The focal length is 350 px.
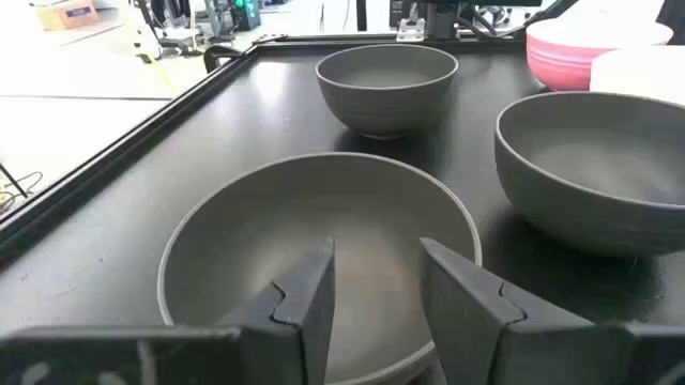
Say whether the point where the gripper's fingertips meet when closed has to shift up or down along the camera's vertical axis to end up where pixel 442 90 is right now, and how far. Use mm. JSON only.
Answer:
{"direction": "up", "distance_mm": 124}

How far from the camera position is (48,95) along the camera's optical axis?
10.853 feet

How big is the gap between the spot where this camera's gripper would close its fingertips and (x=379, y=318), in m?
0.126

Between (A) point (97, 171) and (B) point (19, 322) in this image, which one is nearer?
(B) point (19, 322)

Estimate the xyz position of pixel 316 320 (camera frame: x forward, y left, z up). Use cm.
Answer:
(7.3, 0.6, -2.6)

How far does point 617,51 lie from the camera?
0.361m

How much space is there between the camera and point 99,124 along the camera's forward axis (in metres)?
2.714

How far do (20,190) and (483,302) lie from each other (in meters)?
2.561

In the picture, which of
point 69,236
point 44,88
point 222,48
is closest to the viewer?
point 69,236

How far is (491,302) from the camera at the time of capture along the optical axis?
0.065 meters

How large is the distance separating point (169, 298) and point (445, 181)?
0.824 feet

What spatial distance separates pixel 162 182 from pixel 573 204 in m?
0.363

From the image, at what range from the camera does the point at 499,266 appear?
0.244 meters

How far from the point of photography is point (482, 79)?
0.523m

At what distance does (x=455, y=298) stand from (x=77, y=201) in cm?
39.9

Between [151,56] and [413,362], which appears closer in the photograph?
[413,362]

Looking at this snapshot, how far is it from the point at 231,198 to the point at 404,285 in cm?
12.8

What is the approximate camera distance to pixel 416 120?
35.8cm

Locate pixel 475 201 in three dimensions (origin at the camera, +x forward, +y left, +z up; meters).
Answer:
(0.302, -0.114, -0.005)

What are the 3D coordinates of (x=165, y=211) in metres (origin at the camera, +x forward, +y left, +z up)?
(0.323, 0.169, -0.015)

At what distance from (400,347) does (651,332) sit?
18.1 centimetres

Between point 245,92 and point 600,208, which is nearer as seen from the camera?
point 600,208

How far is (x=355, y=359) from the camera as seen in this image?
20.0 centimetres

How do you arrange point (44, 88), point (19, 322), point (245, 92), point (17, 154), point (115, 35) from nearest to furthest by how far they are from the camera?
point (19, 322) → point (245, 92) → point (17, 154) → point (44, 88) → point (115, 35)

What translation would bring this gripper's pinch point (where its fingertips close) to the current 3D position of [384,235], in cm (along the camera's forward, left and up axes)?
(13.8, -1.8, -1.0)

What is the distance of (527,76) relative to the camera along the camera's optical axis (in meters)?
0.521

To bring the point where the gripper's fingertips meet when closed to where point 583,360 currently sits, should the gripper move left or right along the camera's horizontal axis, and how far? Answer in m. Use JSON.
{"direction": "right", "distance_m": 0.019}
